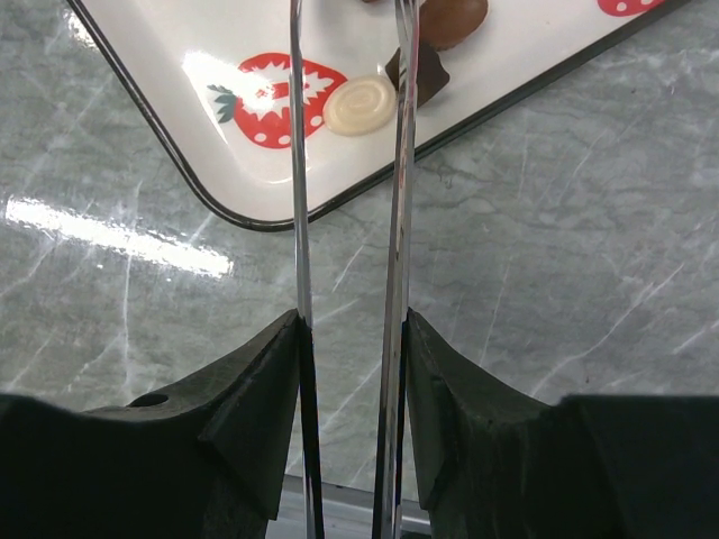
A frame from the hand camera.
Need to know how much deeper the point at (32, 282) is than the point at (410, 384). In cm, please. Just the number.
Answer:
11.2
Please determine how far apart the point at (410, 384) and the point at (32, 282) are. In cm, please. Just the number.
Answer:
22.3
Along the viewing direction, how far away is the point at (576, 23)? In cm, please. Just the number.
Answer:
22.7
